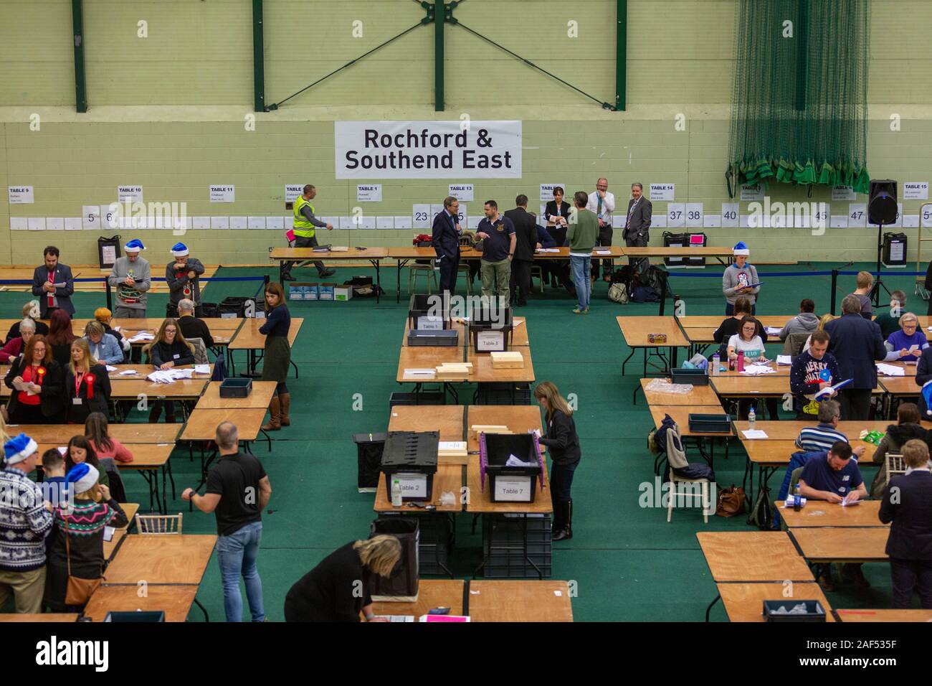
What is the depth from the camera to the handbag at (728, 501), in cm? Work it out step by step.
Edge pixels: (731, 486), (731, 517)
True span across the line of sight ≈ 27.6 cm
Span in the image = 517 - 486 = 31 px
Focal length ≈ 1140 px
Depth = focal length * true span / span in the image = 1140 * 27.6 / 31 = 1015.0 cm
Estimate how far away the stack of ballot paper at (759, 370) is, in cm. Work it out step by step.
Edge pixels: (744, 366), (775, 372)
True span across the line of sight ≈ 34.0 cm
Span in the image = sqrt((775 - 744)^2 + (372 - 366)^2) = 32 px
Depth = focal length * true span / span in the image = 1140 * 34.0 / 32 = 1211.2 cm
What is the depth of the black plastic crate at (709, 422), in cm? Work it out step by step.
Edge pixels: (688, 423), (730, 423)
True span across the line of sight ≈ 39.1 cm
Span in the image = 730 - 688 = 42 px
Depth = focal length * true span / span in the image = 1140 * 39.1 / 42 = 1061.3 cm
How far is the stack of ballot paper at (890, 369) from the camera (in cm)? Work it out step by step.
Edge pixels: (877, 368), (905, 372)
True span across the line of sight ≈ 29.7 cm
Span in the image = sqrt((905 - 877)^2 + (372 - 368)^2) = 28 px
Depth = focal length * true span / span in the image = 1140 * 29.7 / 28 = 1209.2 cm
